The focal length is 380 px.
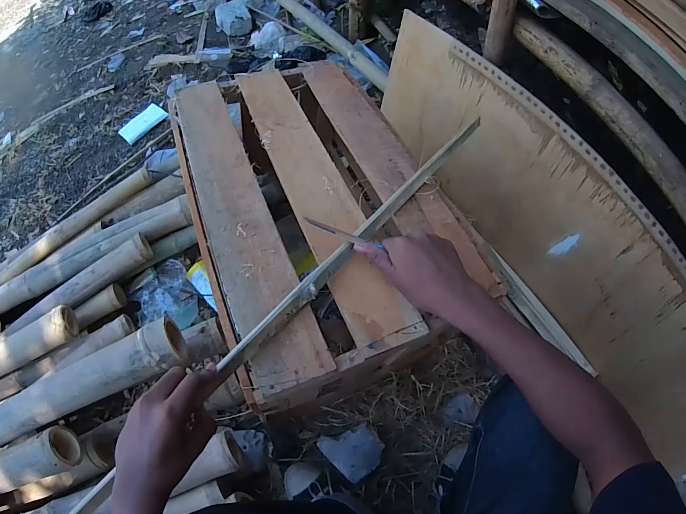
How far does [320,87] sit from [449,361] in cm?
60.4

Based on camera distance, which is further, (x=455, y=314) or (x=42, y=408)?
(x=42, y=408)

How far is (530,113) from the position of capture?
621 millimetres

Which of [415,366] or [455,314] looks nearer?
[455,314]

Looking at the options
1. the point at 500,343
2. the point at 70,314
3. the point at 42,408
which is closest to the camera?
the point at 500,343

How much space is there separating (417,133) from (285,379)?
0.745 meters

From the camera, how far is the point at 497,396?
424mm

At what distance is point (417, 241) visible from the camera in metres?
0.419

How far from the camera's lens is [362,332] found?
0.434m

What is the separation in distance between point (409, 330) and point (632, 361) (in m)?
0.507

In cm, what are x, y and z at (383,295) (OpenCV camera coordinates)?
(4.8, 4.7, 45.9)

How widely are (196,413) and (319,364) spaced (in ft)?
0.470

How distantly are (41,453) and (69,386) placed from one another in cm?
14.9

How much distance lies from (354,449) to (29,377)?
0.824 meters

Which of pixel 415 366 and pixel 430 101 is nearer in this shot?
pixel 415 366

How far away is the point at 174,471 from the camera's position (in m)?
0.273

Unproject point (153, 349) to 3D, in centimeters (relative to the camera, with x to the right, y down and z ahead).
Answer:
(-28.6, 14.0, 51.6)

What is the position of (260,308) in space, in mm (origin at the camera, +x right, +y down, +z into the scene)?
(-93, 59, 423)

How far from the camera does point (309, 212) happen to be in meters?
0.513

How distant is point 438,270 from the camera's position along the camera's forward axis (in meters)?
0.404

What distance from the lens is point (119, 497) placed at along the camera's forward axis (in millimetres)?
250

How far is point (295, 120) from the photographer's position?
0.614m

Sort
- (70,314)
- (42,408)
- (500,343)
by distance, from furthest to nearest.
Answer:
(70,314) → (42,408) → (500,343)
